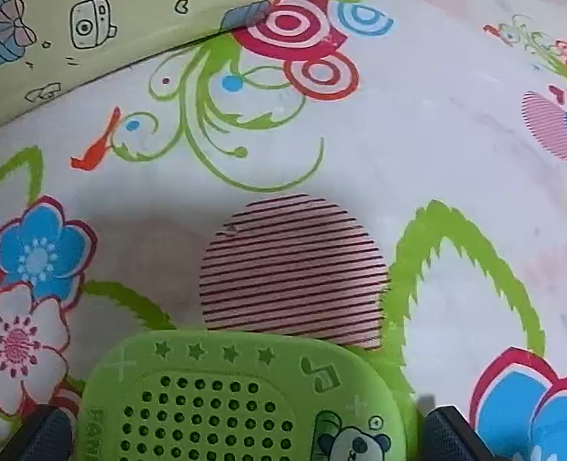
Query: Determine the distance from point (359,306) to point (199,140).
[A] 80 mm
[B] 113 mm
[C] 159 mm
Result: A
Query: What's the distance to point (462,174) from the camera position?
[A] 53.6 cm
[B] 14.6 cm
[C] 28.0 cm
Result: B
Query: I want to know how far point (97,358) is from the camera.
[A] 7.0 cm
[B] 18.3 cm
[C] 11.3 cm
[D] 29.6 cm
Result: C
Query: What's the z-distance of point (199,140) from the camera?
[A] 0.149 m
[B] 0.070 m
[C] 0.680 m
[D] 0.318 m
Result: A
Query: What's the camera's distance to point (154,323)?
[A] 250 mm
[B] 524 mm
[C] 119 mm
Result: C
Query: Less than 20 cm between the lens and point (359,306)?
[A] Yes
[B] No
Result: A
